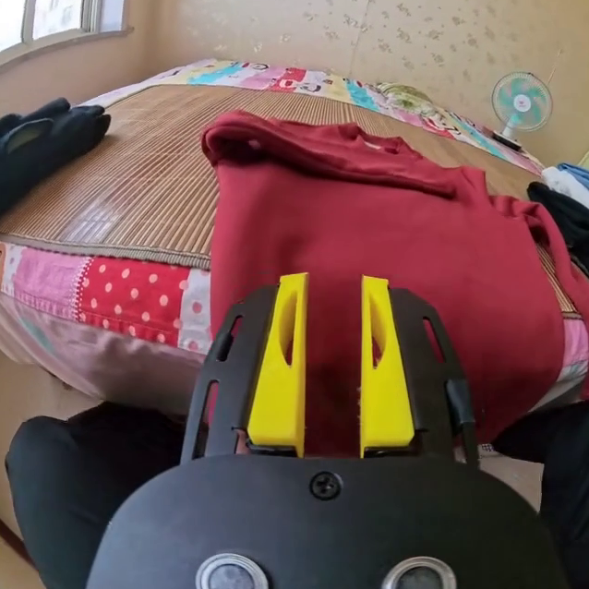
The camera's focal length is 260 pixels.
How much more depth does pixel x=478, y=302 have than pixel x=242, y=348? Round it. 12 cm
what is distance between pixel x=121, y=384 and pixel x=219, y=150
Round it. 29 cm
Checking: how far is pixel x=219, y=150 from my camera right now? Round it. 28 cm
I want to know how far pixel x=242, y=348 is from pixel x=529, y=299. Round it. 30 cm
